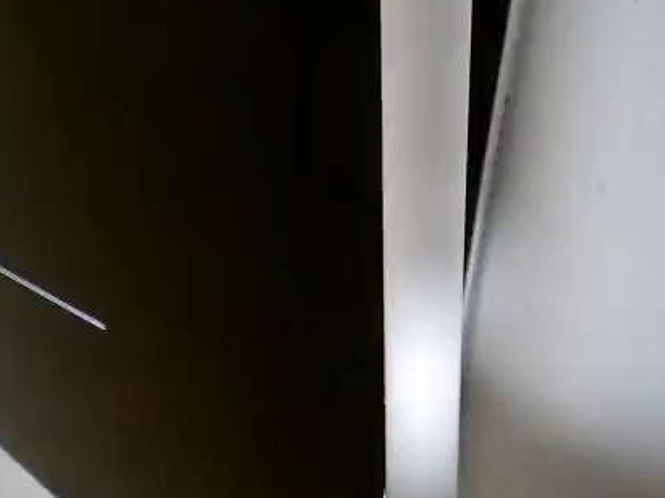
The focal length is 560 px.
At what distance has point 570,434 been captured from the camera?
0.075 metres

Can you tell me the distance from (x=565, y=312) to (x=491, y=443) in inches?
0.98

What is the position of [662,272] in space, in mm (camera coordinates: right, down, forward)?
(37, 3, 63)

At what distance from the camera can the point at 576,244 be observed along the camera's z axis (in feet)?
0.222

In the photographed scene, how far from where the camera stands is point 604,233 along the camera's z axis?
0.066 m

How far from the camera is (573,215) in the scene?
67 mm

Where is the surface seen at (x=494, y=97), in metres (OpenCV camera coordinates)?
(0.019, -0.018, 0.068)

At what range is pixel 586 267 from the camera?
0.068 meters

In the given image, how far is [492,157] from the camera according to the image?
0.233 feet

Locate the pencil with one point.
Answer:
[426,191]

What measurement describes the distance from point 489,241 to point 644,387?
0.083 ft

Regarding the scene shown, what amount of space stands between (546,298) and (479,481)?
0.033 m

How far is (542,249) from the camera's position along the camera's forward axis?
7.0 centimetres

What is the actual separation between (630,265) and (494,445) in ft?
0.111

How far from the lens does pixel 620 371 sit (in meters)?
0.068
